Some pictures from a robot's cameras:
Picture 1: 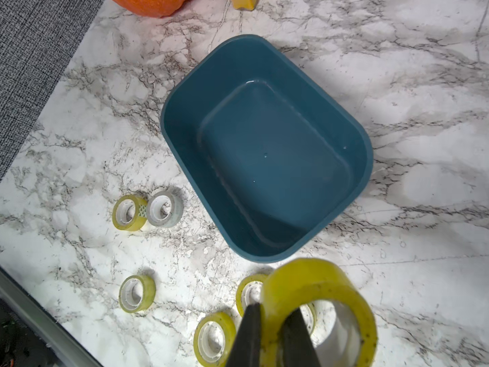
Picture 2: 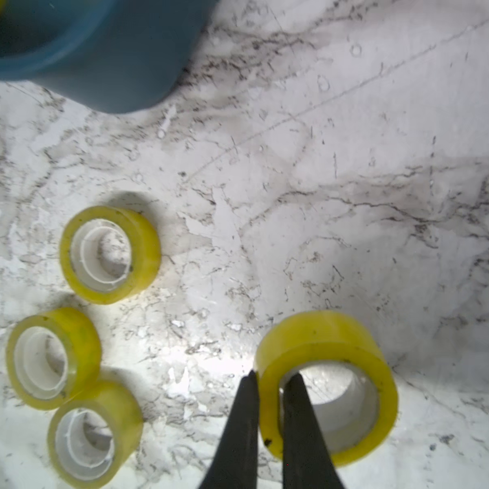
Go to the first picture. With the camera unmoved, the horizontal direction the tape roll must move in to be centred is right.
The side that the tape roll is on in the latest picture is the left.
